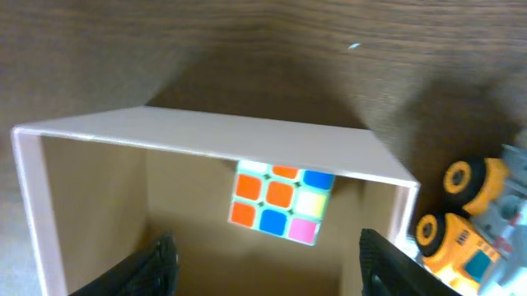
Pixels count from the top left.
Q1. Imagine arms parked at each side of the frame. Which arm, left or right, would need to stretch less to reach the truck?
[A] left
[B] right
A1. B

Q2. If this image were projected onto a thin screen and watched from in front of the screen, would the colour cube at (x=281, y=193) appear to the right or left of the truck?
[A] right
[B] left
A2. B

